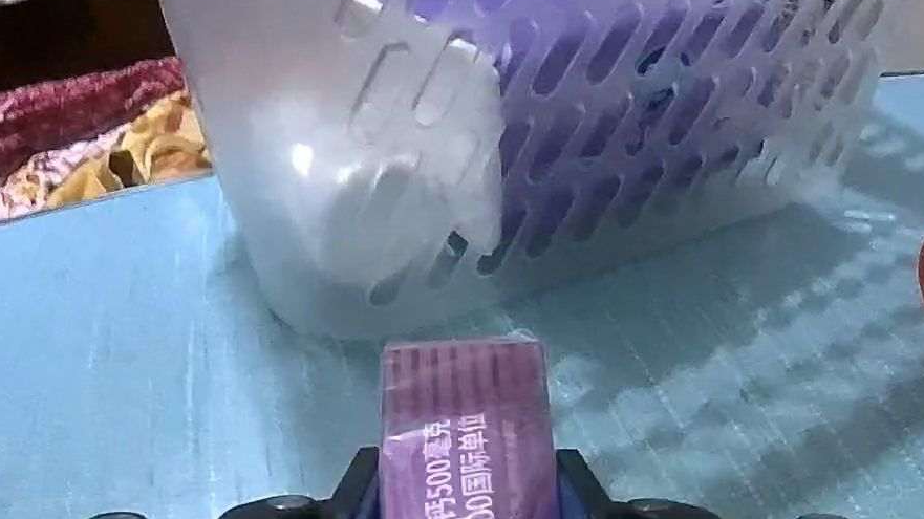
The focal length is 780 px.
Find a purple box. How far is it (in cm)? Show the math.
Position in the image: (469, 459)
Endpoints: (381, 456), (553, 447)
Apparent span = √((553 - 381)² + (456 - 447)²) = 172 px
True span ≈ 2.9 cm
Distance = focal length × true span / apparent span = 780 × 2.9 / 172 = 13.2 cm
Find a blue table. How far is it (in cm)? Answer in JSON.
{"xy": [49, 387], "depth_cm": 22.1}
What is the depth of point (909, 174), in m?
0.301
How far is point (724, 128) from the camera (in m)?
0.244
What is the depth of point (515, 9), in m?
0.181
